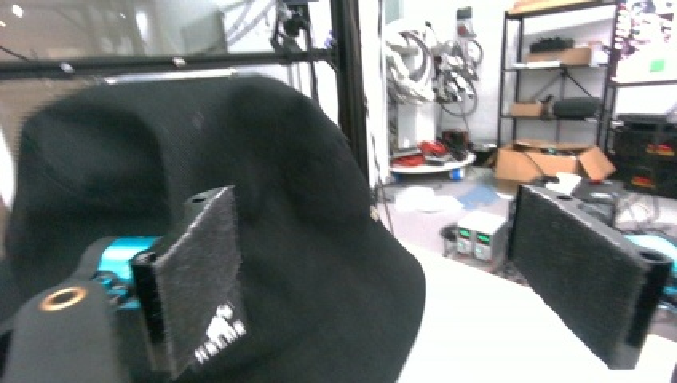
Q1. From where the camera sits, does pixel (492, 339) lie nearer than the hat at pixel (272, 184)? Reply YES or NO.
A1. NO

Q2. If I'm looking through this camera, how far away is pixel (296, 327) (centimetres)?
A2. Approx. 19.5 cm

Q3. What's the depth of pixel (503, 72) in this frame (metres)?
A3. Approx. 2.829 m

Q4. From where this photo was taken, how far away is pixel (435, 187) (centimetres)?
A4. Approx. 284.2 cm

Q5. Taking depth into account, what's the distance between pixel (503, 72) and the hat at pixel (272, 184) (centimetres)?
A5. Approx. 313.0 cm

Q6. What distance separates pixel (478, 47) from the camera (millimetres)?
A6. Approx. 3142 mm

